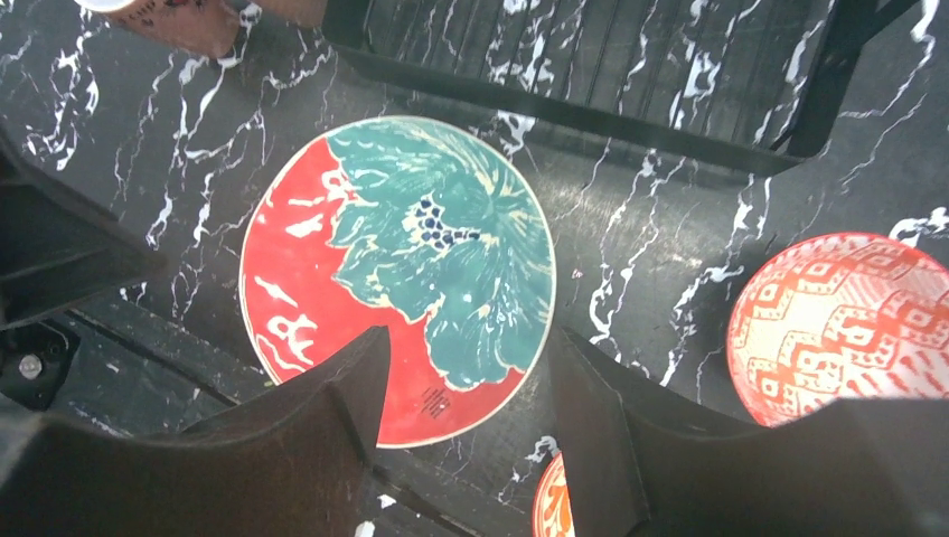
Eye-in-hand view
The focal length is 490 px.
Trimming one side off the image so that the dish rack near [703, 78] stays in, which side goes, the right or left?
[1] left
[2] right
[1] left

Should a rope on the dish rack near [703, 78] be pulled leftwards to centre it in the frame?
[1] yes
[2] no
[1] yes

